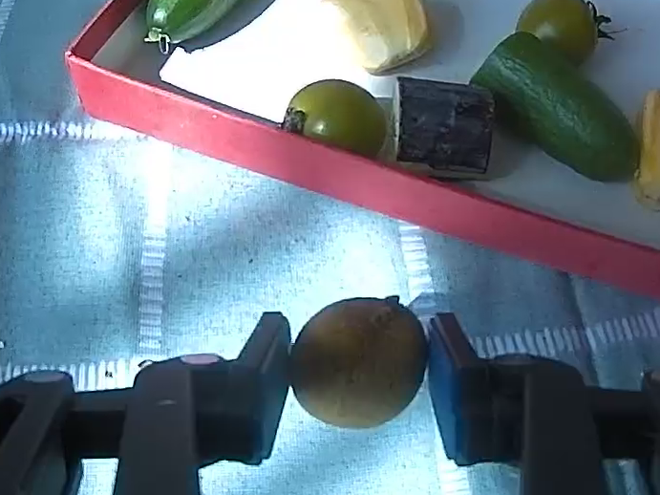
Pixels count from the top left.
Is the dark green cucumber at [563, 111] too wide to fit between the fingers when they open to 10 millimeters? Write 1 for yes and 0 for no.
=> 1
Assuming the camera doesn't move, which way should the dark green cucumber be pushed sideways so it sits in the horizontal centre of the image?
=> left
